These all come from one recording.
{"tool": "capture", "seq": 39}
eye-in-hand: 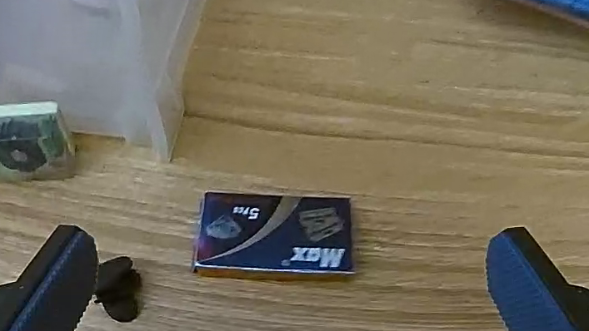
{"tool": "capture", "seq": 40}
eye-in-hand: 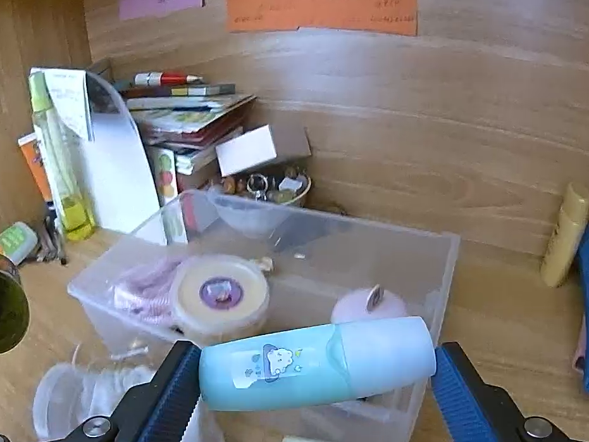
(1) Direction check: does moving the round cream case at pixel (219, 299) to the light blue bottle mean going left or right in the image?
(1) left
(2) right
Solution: 2
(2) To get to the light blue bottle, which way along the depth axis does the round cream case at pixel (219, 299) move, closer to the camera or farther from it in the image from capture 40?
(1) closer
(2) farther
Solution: 1
